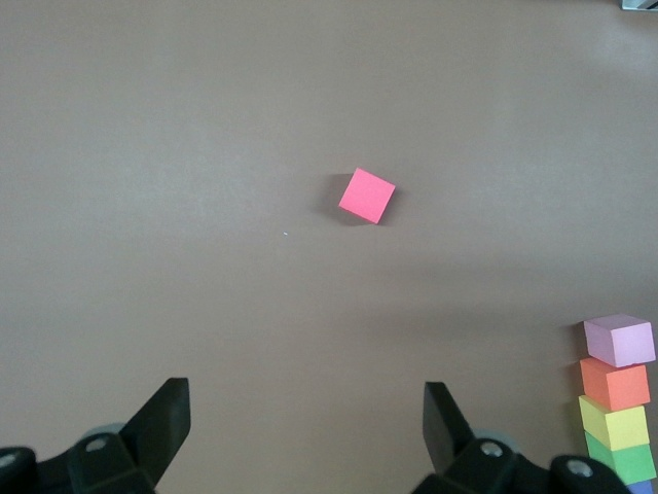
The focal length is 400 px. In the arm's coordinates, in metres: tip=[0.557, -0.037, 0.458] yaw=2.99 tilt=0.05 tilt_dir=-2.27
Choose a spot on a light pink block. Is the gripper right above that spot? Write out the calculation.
Light pink block: at (366, 196)
Going straight down, the gripper lands at: (318, 278)
Offset right in the image: about 0.070 m
Offset up in the image: about 0.122 m
Image right, in the arm's axes = (cos(yaw), sin(yaw)) = (cos(2.99), sin(2.99)) = (-0.989, 0.151)
Image up, in the arm's axes = (-sin(yaw), cos(yaw)) = (-0.151, -0.989)
Move = offset right * image right + offset up * image up = 0.070 * (-0.989, 0.151) + 0.122 * (-0.151, -0.989) = (-0.088, -0.110) m
Target = tip + move = (0.557, -0.037) + (-0.088, -0.110) = (0.469, -0.147) m
Length of the move = sqrt((-0.088)^2 + (-0.110)^2) = 0.141 m
Lined up (within 0.02 m)? 0.141 >= 0.02, so no
